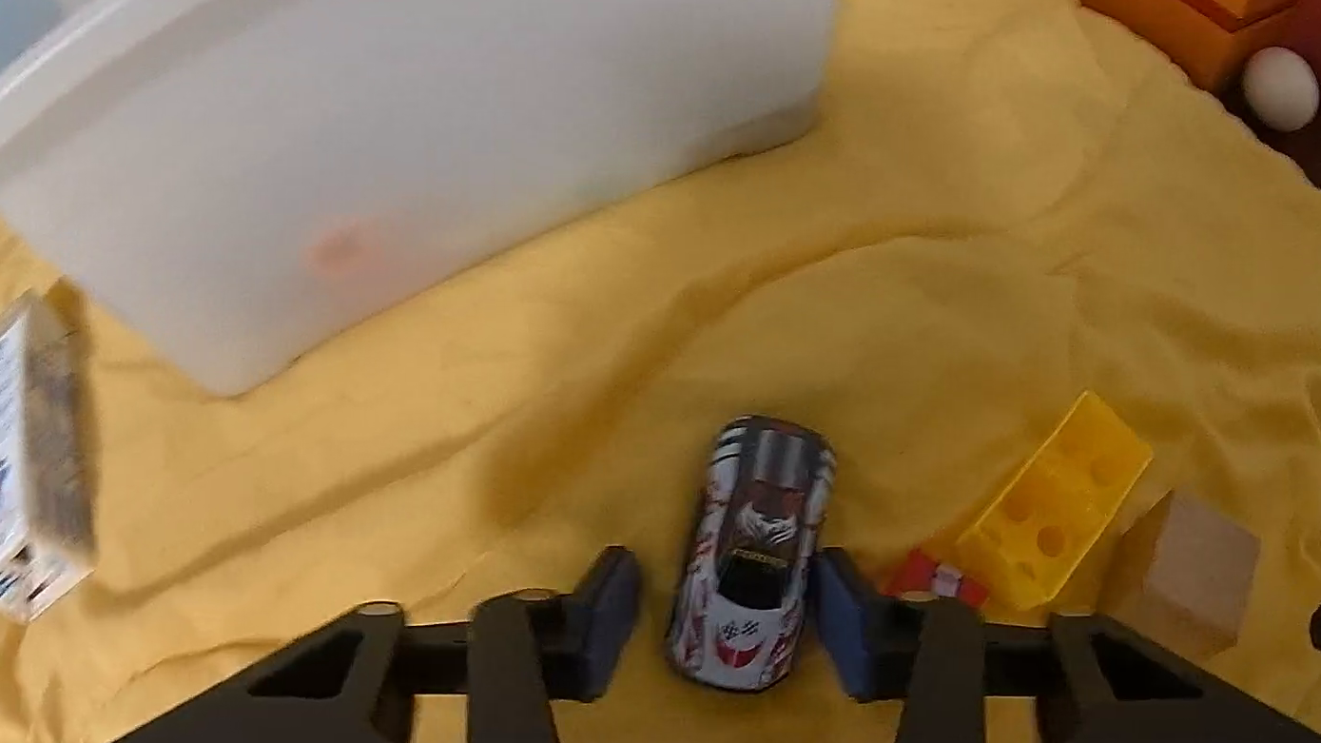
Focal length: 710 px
Operator: Compared with the yellow cloth at pixel (x=1018, y=215), is the toy car at pixel (x=737, y=610) on the right or the left in the picture?
Robot: left
Operator: To get to the yellow cloth at pixel (x=1018, y=215), which way along the depth axis does the toy car at pixel (x=737, y=610) move, closer to the camera or farther from it?
Robot: farther
Operator: Ignoring horizontal offset, is the toy car at pixel (x=737, y=610) down or up from the yellow cloth at pixel (x=1018, y=215) in the frame?
Robot: down
Operator: For reaching the yellow cloth at pixel (x=1018, y=215), does the small red toy at pixel (x=922, y=571) go up or down in the picture?
Robot: up
Operator: Is the toy car at pixel (x=737, y=610) too wide for the robot's fingers, which open to 0.06 m?
Robot: No
